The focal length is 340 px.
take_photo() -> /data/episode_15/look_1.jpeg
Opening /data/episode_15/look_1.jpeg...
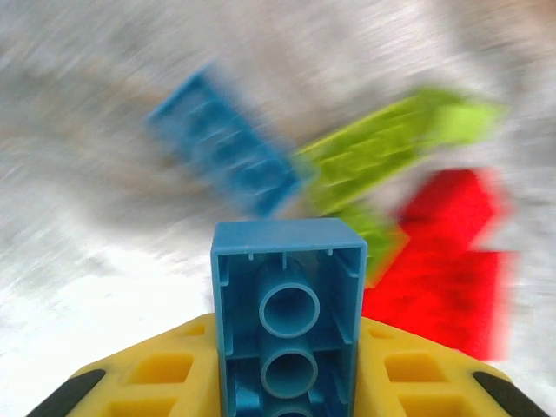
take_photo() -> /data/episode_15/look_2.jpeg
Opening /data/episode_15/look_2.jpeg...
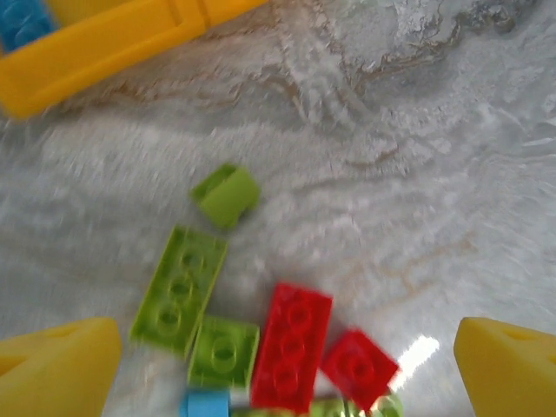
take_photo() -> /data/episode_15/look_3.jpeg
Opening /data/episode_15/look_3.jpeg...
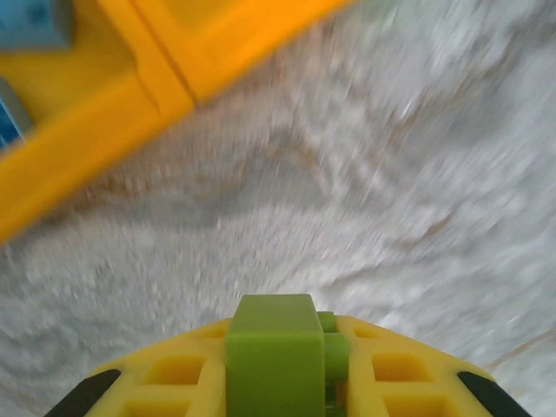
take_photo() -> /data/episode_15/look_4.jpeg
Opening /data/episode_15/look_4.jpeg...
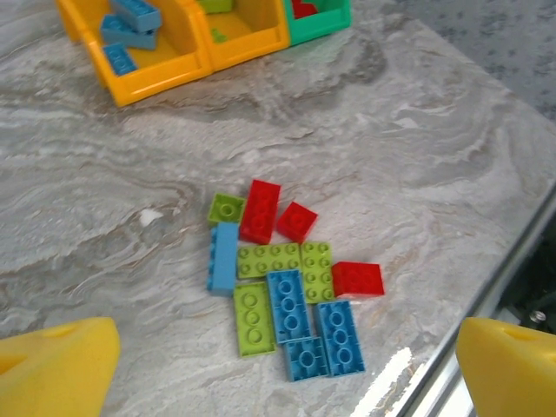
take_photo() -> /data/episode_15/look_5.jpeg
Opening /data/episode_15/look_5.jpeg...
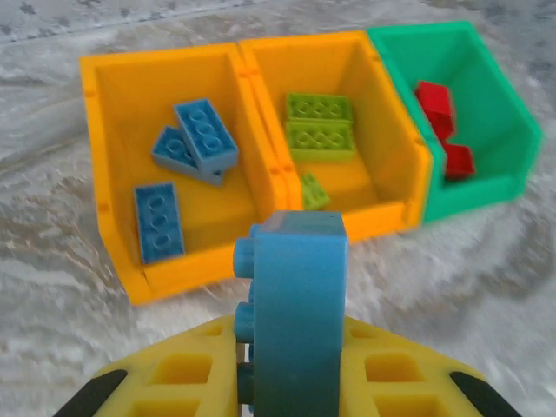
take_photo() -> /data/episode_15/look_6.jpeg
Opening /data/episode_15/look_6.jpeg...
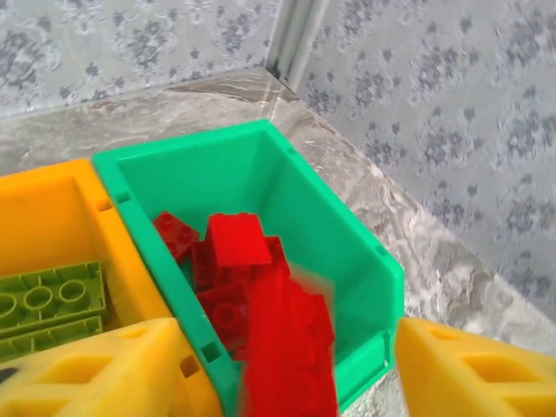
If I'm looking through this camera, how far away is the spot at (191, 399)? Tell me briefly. I'd estimate 0.128 metres.
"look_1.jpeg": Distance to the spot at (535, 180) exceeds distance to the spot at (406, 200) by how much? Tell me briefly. Estimated 0.036 metres.
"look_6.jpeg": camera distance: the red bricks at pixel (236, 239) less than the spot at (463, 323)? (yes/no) Yes
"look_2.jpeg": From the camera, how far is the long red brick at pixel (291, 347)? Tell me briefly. Looks like 0.182 metres.
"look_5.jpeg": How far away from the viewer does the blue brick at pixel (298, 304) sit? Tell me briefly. Approximately 0.066 metres.
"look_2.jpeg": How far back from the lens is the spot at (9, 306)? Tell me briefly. Looks like 0.189 metres.
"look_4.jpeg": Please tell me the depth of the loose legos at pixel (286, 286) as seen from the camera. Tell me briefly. That's 0.322 metres.
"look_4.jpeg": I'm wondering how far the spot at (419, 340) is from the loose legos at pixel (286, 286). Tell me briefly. roughly 0.147 metres
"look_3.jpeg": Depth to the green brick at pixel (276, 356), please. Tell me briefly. 0.068 metres from the camera.
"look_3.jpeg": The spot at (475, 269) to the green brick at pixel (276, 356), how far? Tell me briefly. approx 0.150 metres
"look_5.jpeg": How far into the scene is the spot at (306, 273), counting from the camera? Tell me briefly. 0.065 metres or so.
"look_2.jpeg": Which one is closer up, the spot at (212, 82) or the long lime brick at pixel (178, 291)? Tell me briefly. Looks like the long lime brick at pixel (178, 291).
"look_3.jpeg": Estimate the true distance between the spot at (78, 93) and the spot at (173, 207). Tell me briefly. About 0.087 metres apart.
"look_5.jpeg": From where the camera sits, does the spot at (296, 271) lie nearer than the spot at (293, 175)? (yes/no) Yes
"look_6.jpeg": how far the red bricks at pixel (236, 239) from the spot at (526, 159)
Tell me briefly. Roughly 0.312 metres in a straight line.
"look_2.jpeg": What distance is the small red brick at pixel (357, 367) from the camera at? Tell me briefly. Its depth is about 0.185 metres.
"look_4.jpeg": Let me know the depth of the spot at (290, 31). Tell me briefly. Approximately 0.458 metres.
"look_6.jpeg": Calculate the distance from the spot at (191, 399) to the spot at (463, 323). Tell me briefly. About 0.244 metres, straight-line.
